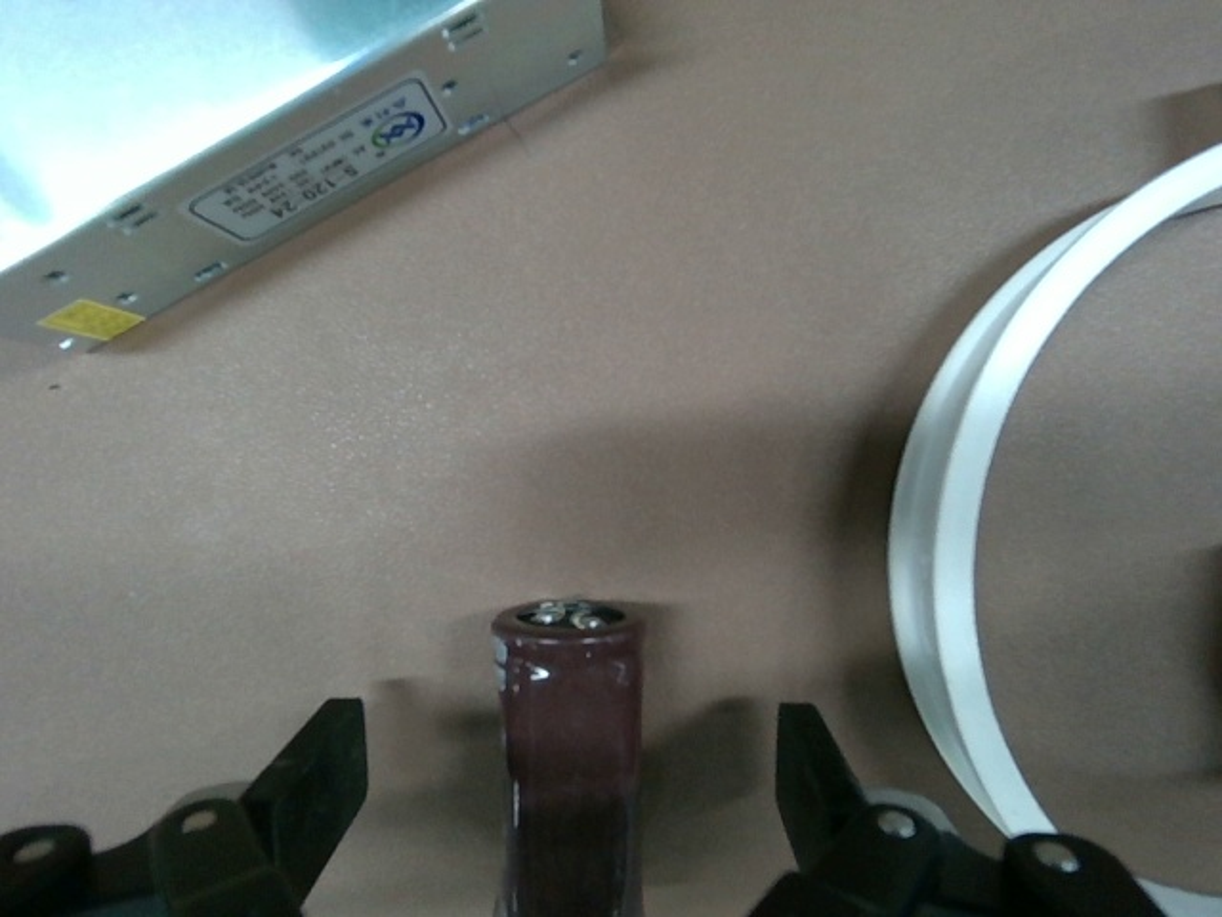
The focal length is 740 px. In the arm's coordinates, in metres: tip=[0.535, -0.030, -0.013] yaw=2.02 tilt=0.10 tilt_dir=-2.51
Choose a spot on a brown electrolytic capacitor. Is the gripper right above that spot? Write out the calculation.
Brown electrolytic capacitor: at (566, 654)
Spot straight below the gripper: (570, 746)
Offset right in the image ~ 0.004 m
Offset up in the image ~ 0.028 m
Image right, in the arm's axes = (cos(yaw), sin(yaw)) = (cos(2.02), sin(2.02)) = (-0.434, 0.901)
Image up, in the arm's axes = (-sin(yaw), cos(yaw)) = (-0.901, -0.434)
Move = offset right * image right + offset up * image up = 0.004 * (-0.434, 0.901) + 0.028 * (-0.901, -0.434) = (-0.027, -0.009) m
New position = tip + move = (0.535, -0.030) + (-0.027, -0.009) = (0.508, -0.039) m
Distance to move = sqrt((-0.027)**2 + (-0.009)**2) = 0.028 m
Lined up (within 0.02 m)? 0.028 >= 0.02, so no
